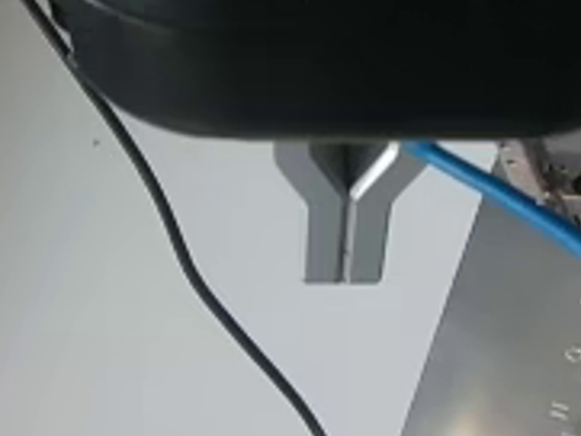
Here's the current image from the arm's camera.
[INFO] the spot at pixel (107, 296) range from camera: 1.34 meters
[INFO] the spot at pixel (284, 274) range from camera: 1.24 meters
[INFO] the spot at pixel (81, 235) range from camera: 1.42 meters
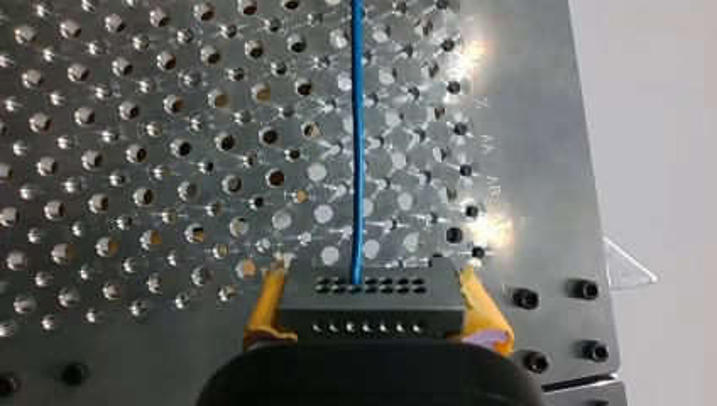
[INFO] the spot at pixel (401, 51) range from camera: 0.24 meters
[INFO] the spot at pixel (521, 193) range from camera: 0.25 meters
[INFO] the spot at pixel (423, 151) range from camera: 0.24 meters
